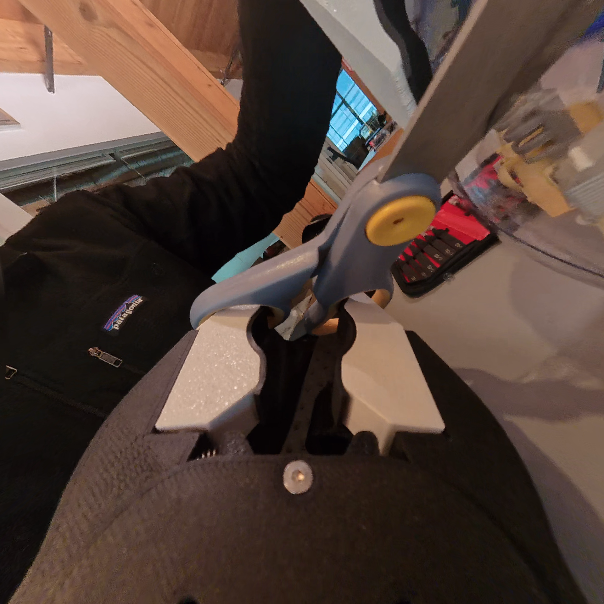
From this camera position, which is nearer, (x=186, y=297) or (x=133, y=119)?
(x=186, y=297)

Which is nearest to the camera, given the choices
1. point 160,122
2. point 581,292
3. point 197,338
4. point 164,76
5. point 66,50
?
point 197,338

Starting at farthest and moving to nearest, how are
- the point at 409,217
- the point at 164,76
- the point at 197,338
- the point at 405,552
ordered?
the point at 164,76, the point at 197,338, the point at 409,217, the point at 405,552

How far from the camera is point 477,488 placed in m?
0.052

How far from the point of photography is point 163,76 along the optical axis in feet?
2.283

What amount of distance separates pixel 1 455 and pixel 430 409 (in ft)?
0.919

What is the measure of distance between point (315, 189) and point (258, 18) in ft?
2.249

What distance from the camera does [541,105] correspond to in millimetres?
72

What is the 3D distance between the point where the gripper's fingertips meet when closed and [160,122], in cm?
92.9

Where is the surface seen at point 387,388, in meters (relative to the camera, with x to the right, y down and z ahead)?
(0.024, 0.024, 0.072)

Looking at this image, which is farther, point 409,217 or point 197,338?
point 197,338

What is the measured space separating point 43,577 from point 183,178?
38.9 cm

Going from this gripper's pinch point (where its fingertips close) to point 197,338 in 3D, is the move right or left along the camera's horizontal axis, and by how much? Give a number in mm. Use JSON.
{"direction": "left", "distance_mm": 37}

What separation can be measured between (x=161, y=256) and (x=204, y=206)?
3.63 inches

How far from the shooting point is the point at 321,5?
0.240 feet

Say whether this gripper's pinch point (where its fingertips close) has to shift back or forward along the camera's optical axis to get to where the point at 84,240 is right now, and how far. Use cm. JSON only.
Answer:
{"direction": "forward", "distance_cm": 14.1}

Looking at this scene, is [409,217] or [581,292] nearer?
[409,217]

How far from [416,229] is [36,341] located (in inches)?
12.14

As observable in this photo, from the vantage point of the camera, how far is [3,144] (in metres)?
1.591

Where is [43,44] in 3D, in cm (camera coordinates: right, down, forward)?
(-202.1, -201.4, 198.5)

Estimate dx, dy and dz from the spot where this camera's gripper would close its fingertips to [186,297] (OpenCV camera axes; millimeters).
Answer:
(-135, 9, 142)

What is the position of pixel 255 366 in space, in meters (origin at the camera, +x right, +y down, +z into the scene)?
(-0.014, 0.020, 0.078)

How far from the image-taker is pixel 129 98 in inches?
29.98

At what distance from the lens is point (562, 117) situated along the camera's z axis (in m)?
0.072

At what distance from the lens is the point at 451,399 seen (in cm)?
6.9

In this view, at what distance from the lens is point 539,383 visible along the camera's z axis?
137 mm

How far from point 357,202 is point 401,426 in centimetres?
5.8
